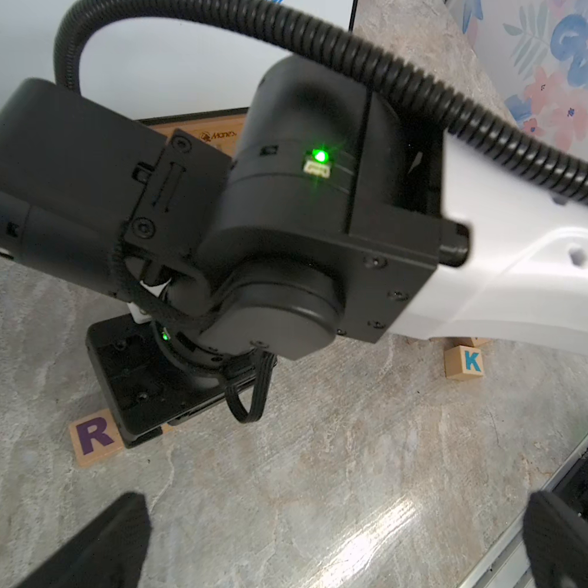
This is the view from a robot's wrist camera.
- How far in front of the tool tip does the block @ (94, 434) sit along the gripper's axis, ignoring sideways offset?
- 13.9 centimeters
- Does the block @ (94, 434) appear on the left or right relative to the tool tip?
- left
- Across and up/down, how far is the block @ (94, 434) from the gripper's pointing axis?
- 17.0 centimeters left, 12.4 centimeters down
